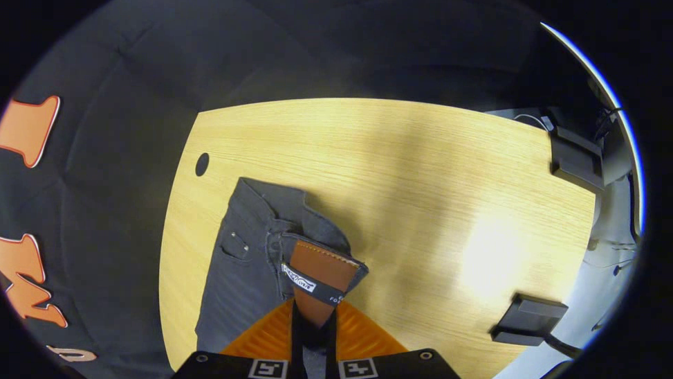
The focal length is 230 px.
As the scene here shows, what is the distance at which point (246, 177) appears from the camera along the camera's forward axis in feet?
1.034

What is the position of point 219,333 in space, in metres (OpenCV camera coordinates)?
(-0.188, 0.270, 0.257)

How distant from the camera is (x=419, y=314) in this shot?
0.562 feet

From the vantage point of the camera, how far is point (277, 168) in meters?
0.292

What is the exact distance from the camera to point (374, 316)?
0.622 feet

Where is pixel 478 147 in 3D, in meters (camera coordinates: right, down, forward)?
(0.148, -0.051, 0.192)

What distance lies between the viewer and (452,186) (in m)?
0.197

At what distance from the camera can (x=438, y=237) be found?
0.613 ft

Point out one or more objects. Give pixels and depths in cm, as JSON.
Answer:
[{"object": "jeans", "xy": [238, 278], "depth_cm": 26.0}, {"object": "table", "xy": [418, 181], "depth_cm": 21.2}]

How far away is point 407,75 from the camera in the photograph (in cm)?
58.9

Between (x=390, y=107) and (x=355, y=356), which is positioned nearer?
(x=355, y=356)

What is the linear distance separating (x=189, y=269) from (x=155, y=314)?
1.263ft

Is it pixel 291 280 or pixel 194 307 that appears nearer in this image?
pixel 291 280

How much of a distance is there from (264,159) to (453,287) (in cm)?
29.6

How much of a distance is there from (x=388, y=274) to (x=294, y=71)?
681 millimetres

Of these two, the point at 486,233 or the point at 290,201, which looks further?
the point at 290,201

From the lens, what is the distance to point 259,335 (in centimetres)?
8.2

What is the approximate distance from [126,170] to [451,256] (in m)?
0.590
